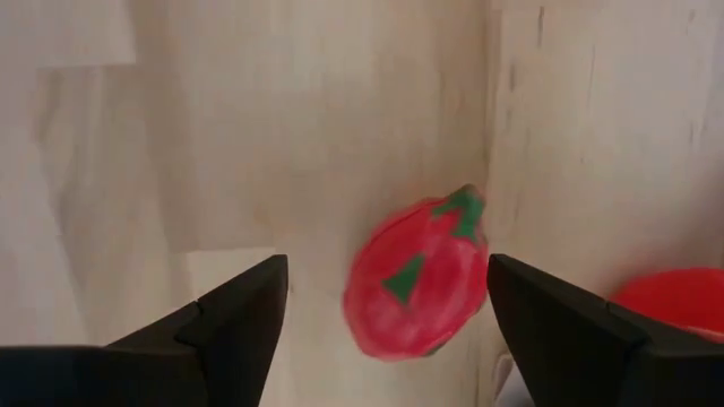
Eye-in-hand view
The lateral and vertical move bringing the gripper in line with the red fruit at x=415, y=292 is 8 millimetres right and 16 millimetres down.
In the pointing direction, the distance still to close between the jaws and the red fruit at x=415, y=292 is 12 millimetres.
